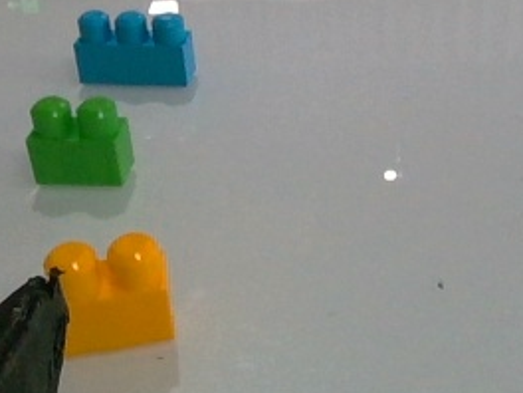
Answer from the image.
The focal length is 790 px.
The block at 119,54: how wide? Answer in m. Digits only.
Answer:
0.062
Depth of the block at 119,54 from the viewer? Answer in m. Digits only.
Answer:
0.666
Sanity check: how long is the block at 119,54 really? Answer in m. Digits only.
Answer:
0.101
